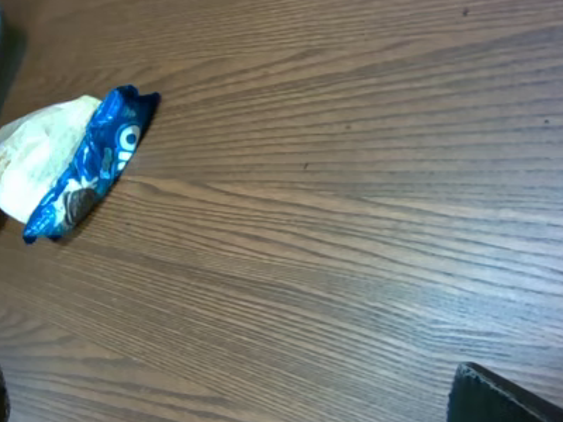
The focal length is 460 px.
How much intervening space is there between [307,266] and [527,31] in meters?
0.209

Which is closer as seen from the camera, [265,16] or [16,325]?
[265,16]

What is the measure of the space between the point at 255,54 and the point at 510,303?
279 millimetres

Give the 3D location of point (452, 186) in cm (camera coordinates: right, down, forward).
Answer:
(10.8, -1.6, 30.8)

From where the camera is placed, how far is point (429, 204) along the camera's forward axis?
31.2cm

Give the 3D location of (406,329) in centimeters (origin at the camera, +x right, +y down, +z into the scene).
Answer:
(7.7, 7.5, 29.7)

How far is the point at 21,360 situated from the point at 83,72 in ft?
1.091

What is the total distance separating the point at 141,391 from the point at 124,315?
0.225 feet

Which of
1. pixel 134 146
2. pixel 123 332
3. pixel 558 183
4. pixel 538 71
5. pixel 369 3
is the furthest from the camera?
pixel 134 146

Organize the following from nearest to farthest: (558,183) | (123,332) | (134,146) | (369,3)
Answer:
(558,183)
(369,3)
(123,332)
(134,146)

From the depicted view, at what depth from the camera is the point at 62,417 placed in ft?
1.320

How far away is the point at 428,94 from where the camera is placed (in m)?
0.331

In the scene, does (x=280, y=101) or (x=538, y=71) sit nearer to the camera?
(x=538, y=71)

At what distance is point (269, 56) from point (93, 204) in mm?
225

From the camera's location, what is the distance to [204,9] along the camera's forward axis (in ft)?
1.483

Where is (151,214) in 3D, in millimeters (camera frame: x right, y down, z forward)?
(-122, 3, 416)

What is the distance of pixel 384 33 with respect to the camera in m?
0.358

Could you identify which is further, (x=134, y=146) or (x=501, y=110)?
(x=134, y=146)

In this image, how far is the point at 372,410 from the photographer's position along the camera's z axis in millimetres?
294

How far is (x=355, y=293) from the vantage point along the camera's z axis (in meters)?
0.317

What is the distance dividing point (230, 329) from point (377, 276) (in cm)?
12.0

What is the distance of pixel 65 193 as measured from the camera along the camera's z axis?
416mm

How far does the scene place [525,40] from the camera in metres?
0.313
